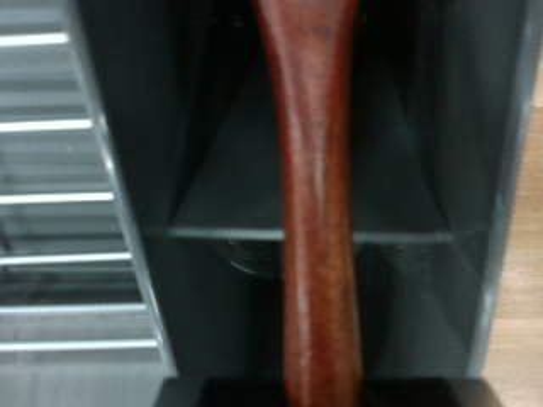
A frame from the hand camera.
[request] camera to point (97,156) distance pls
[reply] 8.3 in
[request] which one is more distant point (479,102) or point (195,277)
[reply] point (195,277)
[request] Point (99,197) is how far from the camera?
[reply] 7.9 in
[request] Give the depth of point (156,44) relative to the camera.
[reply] 3.3 in
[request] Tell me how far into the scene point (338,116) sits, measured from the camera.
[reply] 3.3 in
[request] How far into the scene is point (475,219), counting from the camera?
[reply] 3.1 in
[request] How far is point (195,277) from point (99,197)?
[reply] 4.3 in
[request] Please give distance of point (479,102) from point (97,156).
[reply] 6.7 in
